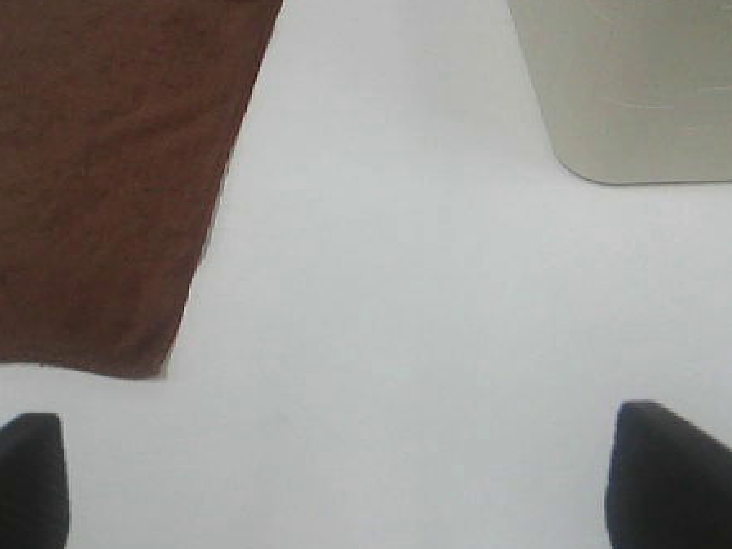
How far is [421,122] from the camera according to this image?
513 mm

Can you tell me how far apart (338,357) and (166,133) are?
0.612 ft

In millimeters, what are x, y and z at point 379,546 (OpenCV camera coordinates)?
(5, 116, 356)

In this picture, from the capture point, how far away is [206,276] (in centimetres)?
43.5

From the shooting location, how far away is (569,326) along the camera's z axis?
42.7 cm

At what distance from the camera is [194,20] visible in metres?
0.560

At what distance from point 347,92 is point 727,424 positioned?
0.290 m

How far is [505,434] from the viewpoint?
0.389 meters

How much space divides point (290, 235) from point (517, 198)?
0.133 meters

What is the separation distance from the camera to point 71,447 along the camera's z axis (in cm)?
37.6

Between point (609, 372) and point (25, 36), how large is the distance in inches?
16.65

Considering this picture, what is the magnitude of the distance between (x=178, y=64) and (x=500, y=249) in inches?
9.62

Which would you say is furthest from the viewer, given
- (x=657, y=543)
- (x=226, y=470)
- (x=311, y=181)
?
(x=311, y=181)

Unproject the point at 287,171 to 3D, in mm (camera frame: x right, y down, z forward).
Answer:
(-47, -61, 482)

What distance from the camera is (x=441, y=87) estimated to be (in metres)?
0.532

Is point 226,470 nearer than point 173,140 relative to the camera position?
Yes

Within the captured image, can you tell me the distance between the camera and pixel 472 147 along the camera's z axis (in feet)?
1.644

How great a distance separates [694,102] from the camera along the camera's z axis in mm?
427

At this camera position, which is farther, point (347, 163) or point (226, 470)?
point (347, 163)

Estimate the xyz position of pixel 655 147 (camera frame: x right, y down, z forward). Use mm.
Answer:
(157, -70, 456)

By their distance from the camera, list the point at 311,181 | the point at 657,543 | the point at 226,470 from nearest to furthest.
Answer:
1. the point at 657,543
2. the point at 226,470
3. the point at 311,181

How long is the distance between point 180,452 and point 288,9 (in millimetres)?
336

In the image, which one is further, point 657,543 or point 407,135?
point 407,135
